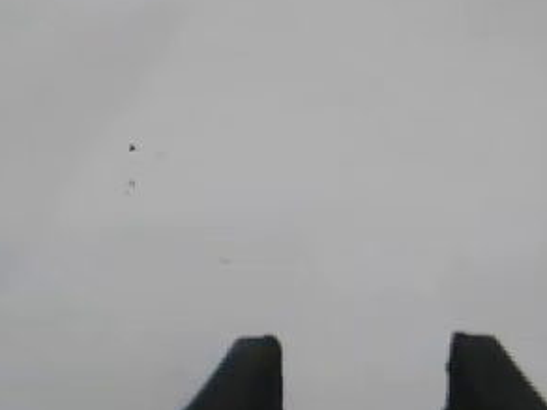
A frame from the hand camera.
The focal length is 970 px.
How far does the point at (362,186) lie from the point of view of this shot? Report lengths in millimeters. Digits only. 424
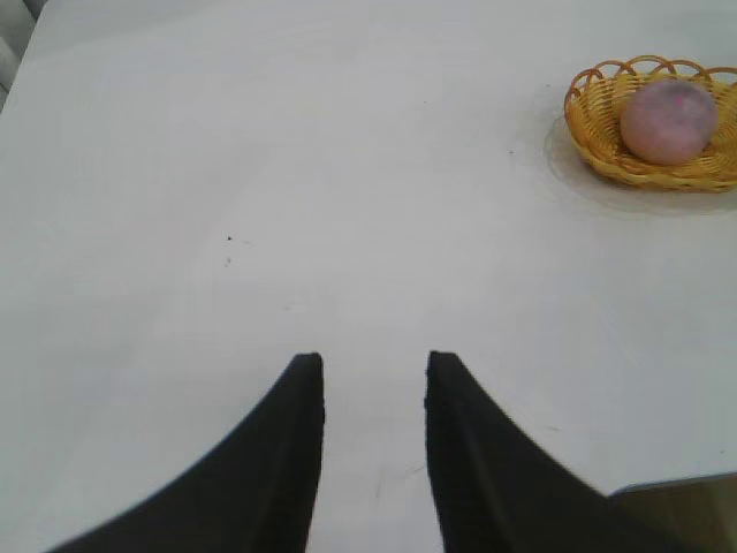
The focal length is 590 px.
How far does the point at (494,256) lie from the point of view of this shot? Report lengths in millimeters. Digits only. 423
